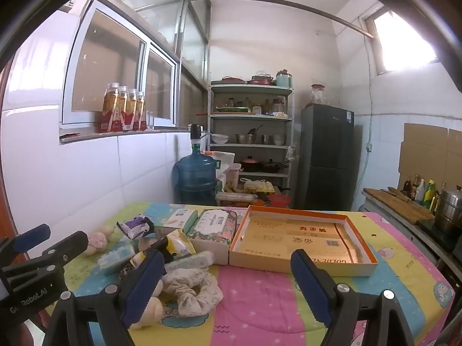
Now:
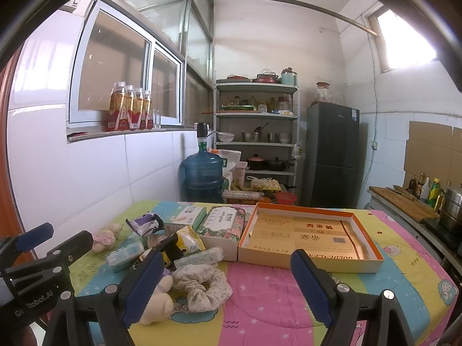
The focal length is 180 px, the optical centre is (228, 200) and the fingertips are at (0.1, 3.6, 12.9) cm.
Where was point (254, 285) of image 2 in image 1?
[245, 290]
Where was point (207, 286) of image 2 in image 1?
[197, 290]
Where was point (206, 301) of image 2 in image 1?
[196, 305]
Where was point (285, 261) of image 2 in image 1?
[278, 264]
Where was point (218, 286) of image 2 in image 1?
[209, 290]
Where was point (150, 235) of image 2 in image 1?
[141, 238]
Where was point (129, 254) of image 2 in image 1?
[119, 257]
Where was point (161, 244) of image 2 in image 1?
[152, 248]
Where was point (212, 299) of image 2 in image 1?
[202, 303]
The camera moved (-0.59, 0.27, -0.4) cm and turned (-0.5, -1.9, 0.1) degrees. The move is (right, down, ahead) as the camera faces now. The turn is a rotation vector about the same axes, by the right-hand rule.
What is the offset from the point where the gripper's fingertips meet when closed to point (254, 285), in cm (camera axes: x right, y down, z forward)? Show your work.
Match in image 1: (245, 290)
Lens distortion: small
Corrected for the turn = (245, 290) rotated by (0.5, 1.9, -0.1) degrees = (251, 288)
Disparity in x = 251 − 254 = -3 px, too small to triangulate
Depth by eye ≈ 27.0 cm
Right of the camera ≈ 4.2 cm
Down from the camera ≈ 14.0 cm
Offset = (right, down, depth) − fingertips = (4.2, 14.0, 27.0) − (0.1, 3.6, 12.9) = (4.1, 10.4, 14.1) cm
Between the fingers? no
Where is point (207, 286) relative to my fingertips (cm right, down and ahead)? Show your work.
Match in image 1: (197, 290)
Lens distortion: too large to triangulate
Depth by eye ≈ 26.7 cm
Right of the camera ≈ -3.4 cm
Down from the camera ≈ 13.9 cm
Offset = (right, down, depth) − fingertips = (-3.4, 13.9, 26.7) − (0.1, 3.6, 12.9) = (-3.5, 10.3, 13.8) cm
Between the fingers? no
